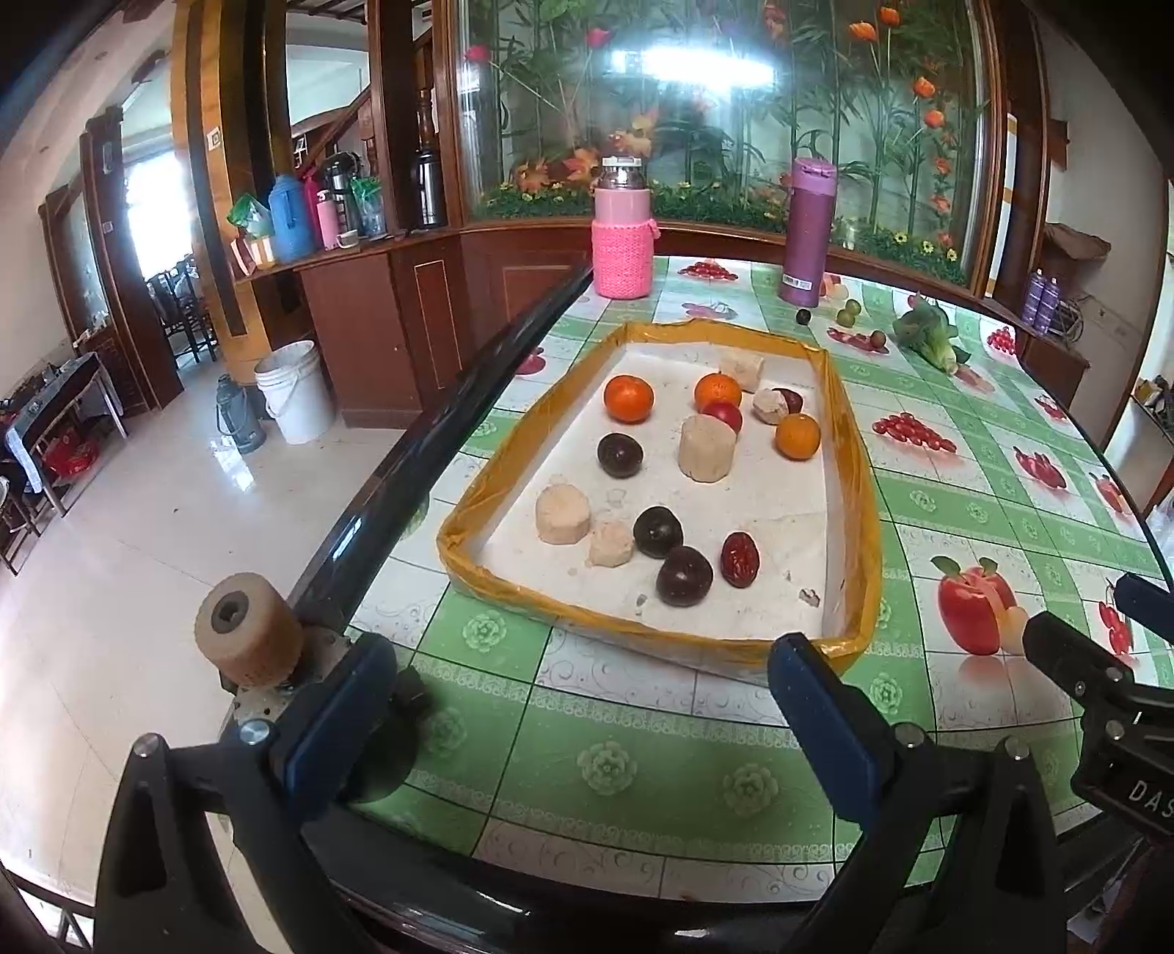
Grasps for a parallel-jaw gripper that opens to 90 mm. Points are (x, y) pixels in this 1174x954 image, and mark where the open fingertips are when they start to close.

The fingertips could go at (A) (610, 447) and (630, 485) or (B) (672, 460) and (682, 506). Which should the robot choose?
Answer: A

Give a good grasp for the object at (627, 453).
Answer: [[578, 487], [655, 444]]

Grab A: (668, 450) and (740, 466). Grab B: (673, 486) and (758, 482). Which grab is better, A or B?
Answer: A

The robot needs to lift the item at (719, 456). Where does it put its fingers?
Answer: [[662, 448], [747, 466]]

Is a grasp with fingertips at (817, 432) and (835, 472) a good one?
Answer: No

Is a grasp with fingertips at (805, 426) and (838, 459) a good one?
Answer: No

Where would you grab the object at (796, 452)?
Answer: [[770, 433], [799, 469]]

